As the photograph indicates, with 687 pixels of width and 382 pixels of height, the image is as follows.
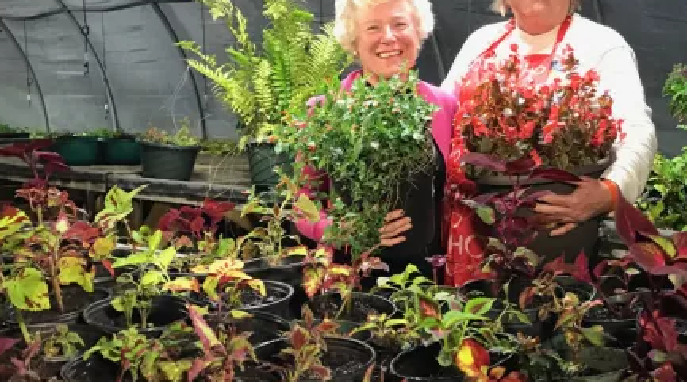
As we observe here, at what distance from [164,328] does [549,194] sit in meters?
0.80

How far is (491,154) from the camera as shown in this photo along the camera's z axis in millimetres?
1753

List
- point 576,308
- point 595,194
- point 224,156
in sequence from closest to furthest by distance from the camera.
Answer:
point 576,308 < point 595,194 < point 224,156

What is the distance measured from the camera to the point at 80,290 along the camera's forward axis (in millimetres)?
1882

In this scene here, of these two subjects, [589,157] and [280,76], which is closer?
[589,157]

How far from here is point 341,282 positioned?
171 centimetres

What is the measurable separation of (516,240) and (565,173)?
0.17 meters

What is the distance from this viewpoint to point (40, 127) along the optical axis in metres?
11.8

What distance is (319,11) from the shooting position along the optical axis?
6.29m

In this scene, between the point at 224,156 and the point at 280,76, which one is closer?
the point at 280,76

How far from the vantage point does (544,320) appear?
5.01ft

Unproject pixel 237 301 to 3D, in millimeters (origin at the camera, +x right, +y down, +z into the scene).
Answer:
(-220, 234, 1632)

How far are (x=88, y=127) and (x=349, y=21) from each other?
9.07 m

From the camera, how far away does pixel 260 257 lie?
7.07 ft

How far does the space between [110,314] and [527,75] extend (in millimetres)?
1168

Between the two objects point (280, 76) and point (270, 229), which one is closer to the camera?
point (270, 229)

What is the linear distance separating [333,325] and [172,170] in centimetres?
292

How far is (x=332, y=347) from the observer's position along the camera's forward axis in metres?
1.48

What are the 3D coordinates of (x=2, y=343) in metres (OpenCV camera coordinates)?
(-0.49, 0.22, 1.16)

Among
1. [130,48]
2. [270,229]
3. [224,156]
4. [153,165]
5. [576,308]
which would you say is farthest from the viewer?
[130,48]

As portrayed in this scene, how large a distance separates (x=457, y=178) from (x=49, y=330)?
975 millimetres

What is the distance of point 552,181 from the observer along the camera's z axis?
168 centimetres

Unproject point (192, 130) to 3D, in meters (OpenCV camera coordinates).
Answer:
(-1.67, -0.67, 8.88)
